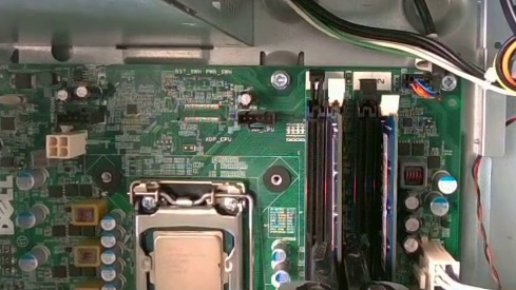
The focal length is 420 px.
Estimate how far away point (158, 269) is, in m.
0.179
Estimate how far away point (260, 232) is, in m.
0.183
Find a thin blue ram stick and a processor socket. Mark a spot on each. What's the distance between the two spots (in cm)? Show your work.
Thin blue ram stick: at (387, 188), depth ≈ 16.4 cm
Processor socket: at (192, 261), depth ≈ 17.9 cm
Gap in the image plane ≈ 8.8 cm
Depth gap = 17.9 - 16.4 = 1.5 cm
Straight-line distance = sqrt(gap in the image plane^2 + depth gap^2) = sqrt(8.8^2 + 1.5^2) = 8.9 cm
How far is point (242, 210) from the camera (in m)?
0.181
